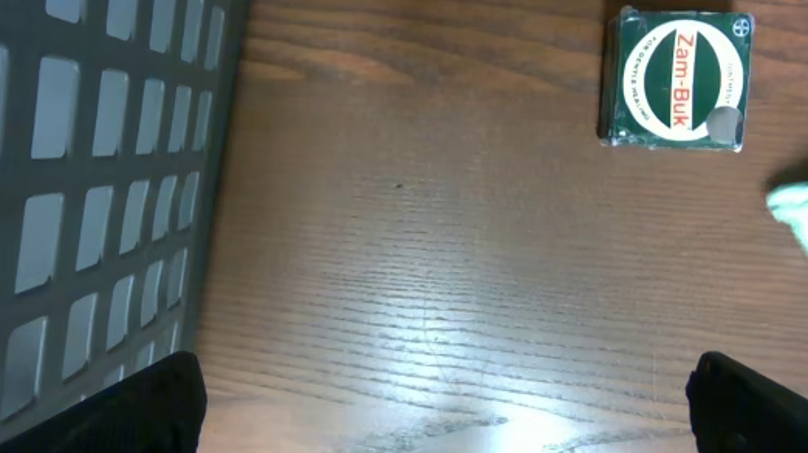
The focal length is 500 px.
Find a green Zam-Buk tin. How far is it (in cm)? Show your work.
Position in the image: (677, 64)
Opposite edges: (604, 75), (748, 82)
Size in pixels = √((748 − 604)² + (82 − 75)²) = 144 px
Real size ≈ 6.5 cm
Depth = focal length × real size / size in pixels = 500 × 6.5 / 144 = 22.6 cm
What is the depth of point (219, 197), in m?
0.277
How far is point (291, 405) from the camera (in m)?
0.287
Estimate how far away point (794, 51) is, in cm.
25.1
